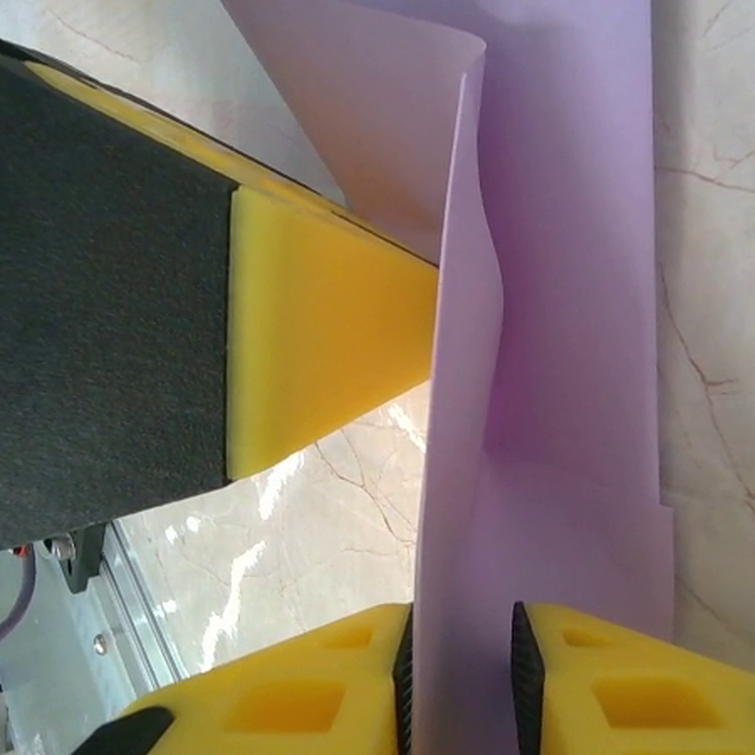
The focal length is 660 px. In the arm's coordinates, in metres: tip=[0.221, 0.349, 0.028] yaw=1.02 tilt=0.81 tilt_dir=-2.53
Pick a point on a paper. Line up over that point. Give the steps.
Paper: at (525, 188)
Going straight down, the gripper lands at: (467, 636)
Error right in the picture: about -0.003 m
Error up in the picture: about 0.063 m
Picture right, in the arm's axes = (cos(yaw), sin(yaw)) = (cos(1.02), sin(1.02)) = (0.523, 0.852)
Picture up, in the arm's axes = (-sin(yaw), cos(yaw)) = (-0.852, 0.523)
Move = error right * picture right + error up * picture up = -0.003 * (0.523, 0.852) + 0.063 * (-0.852, 0.523) = (-0.055, 0.030) m
New position = tip + move = (0.221, 0.349) + (-0.055, 0.030) = (0.166, 0.379) m
Distance to move = sqrt((-0.055)^2 + 0.030^2) = 0.063 m
Already lined up (within 0.02 m)? 0.063 >= 0.02, so no
